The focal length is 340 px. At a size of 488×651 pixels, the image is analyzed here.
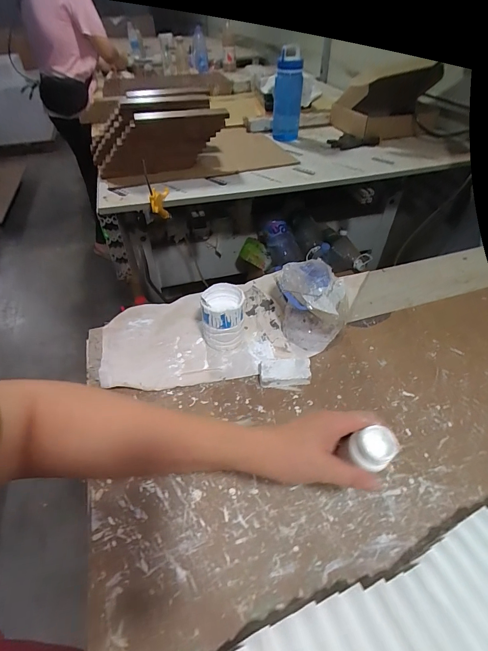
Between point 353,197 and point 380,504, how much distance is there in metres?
1.290

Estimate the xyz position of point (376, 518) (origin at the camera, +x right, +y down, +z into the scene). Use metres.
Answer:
(0.144, 0.211, 0.368)

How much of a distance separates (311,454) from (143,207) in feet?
3.061

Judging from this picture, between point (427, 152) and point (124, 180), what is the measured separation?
1.059 metres

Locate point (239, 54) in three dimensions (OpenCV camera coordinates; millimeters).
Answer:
(-25, -1457, 1809)

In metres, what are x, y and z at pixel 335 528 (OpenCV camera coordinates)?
(0.098, 0.217, 0.361)

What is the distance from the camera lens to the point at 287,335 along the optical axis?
21.71 inches

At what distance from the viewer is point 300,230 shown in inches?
53.31

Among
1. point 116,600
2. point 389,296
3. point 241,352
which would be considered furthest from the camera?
point 389,296

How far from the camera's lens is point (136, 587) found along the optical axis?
0.323 metres

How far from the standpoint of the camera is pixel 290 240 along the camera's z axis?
4.440 ft

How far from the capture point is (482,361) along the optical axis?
1.714ft

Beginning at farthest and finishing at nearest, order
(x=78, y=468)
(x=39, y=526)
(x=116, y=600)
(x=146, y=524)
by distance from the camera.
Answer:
(x=39, y=526)
(x=146, y=524)
(x=116, y=600)
(x=78, y=468)

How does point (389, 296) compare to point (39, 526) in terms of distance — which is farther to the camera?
point (39, 526)

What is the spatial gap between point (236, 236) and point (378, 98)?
0.725m

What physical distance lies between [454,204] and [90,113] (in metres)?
1.754

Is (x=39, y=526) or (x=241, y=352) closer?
(x=241, y=352)

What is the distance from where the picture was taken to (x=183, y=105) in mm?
1143

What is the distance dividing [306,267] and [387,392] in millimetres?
214

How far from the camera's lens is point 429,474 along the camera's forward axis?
403mm

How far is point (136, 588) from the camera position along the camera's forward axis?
0.323 meters

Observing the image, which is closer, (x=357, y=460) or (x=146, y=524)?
(x=357, y=460)

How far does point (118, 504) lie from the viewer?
376 millimetres
